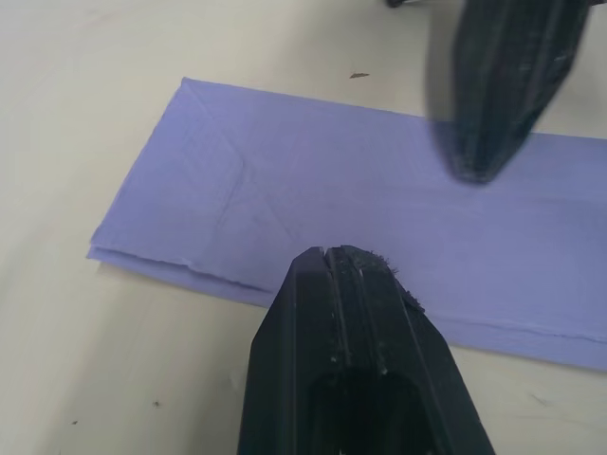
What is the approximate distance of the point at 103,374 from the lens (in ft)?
0.296

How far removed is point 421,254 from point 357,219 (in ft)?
0.066

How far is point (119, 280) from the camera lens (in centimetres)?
10.1

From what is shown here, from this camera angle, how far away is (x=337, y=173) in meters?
0.115

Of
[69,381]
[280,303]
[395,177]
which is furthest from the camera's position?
[395,177]

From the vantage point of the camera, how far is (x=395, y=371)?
55mm

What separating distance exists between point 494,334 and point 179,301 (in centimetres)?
7.8

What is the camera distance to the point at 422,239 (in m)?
0.102

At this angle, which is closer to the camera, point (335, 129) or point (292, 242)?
point (292, 242)

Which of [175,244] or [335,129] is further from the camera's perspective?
[335,129]

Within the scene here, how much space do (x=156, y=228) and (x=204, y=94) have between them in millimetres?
58

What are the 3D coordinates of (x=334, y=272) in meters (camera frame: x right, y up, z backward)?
(0.006, -0.009, -0.072)

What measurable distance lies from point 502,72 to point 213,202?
8.6 cm

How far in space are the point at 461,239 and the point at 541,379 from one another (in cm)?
3.8

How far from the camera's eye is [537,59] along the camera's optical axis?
0.094m

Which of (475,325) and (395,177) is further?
(395,177)

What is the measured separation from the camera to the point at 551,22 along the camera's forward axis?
0.300 ft

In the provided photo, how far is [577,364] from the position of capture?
8.5cm

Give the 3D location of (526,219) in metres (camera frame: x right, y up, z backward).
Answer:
(0.063, 0.002, -0.104)

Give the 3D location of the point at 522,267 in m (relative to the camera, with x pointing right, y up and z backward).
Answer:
(0.057, -0.011, -0.096)

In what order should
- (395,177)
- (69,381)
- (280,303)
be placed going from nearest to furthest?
(280,303), (69,381), (395,177)

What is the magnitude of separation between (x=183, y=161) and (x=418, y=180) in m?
0.073

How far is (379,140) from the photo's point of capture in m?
0.122
